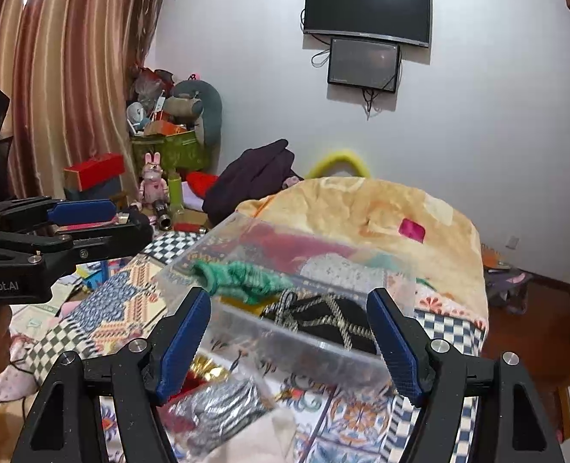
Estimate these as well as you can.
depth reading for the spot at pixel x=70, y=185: 88.5 centimeters
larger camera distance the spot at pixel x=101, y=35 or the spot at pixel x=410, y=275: the spot at pixel x=101, y=35
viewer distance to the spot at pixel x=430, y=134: 129.8 centimeters
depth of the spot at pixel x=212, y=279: 23.9 centimeters
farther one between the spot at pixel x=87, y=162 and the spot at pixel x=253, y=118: the spot at pixel x=253, y=118
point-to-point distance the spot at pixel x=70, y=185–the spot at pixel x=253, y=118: 122.8 centimeters
